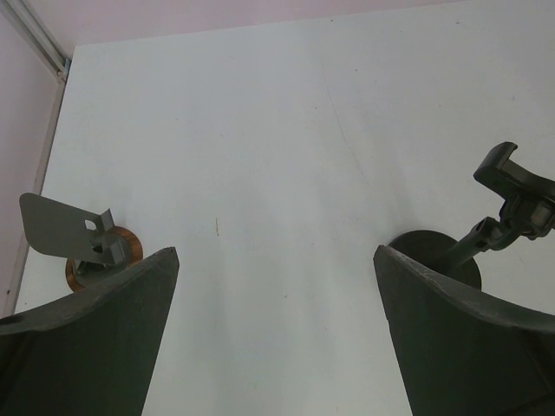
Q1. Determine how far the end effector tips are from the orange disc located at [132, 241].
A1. roughly 32.4 cm

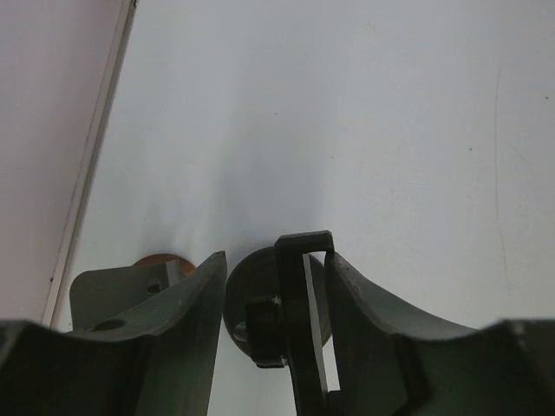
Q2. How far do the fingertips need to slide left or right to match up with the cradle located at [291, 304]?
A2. right: 0.7 cm

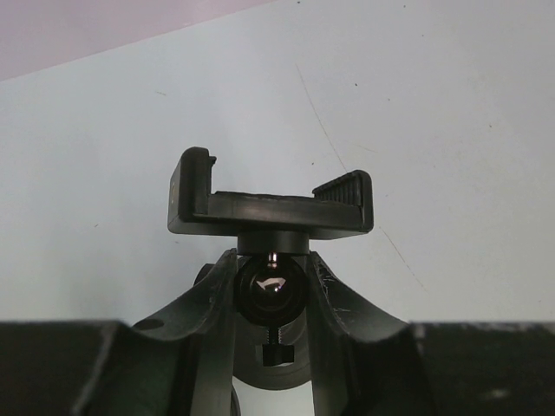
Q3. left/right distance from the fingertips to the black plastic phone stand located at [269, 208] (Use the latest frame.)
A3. left: 0.2 cm

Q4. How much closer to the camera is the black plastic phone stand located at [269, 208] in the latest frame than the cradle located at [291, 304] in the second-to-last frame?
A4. 4.3 cm

